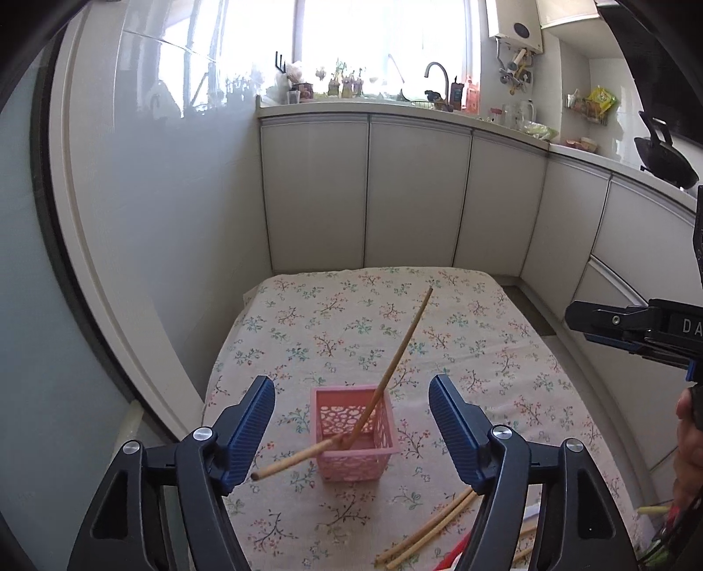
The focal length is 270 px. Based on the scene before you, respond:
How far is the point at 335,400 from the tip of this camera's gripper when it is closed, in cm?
15.1

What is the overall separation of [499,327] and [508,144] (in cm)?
84.3

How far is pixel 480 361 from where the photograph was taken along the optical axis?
1.413 ft

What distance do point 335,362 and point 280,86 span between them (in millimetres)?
1294

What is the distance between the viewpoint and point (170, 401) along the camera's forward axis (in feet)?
0.778

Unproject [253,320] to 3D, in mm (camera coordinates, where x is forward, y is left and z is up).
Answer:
(478, 183, -23)

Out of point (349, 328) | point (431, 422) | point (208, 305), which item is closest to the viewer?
point (431, 422)

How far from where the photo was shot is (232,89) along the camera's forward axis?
51.6 centimetres

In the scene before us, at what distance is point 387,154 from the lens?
87.5cm

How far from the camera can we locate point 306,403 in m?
0.358

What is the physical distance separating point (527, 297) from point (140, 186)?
59.58 inches

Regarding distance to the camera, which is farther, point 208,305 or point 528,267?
point 528,267

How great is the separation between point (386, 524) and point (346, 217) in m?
0.991

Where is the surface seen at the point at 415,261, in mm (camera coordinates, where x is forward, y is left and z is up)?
(1140, -272, 204)

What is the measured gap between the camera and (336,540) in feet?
0.683

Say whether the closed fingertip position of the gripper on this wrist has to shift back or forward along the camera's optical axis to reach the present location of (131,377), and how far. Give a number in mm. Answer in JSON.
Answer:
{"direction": "forward", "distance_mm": 47}

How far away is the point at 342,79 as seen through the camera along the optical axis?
1096 millimetres

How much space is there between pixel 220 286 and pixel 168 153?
0.374 metres

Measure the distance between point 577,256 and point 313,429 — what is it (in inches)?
43.31

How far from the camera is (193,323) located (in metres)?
0.507

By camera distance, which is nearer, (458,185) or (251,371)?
(251,371)

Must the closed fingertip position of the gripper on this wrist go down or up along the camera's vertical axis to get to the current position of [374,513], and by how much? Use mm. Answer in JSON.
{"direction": "down", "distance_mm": 191}

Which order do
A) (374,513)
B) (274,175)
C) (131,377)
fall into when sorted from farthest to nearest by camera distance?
(274,175) → (374,513) → (131,377)

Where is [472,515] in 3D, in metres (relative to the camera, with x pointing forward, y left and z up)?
(0.224, -0.139, -0.241)

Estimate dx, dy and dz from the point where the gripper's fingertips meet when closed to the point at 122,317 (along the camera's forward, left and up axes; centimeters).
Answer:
(4.2, 20.0, 2.7)

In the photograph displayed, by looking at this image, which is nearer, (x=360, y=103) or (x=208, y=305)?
(x=208, y=305)

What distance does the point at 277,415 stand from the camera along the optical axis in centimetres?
33.7
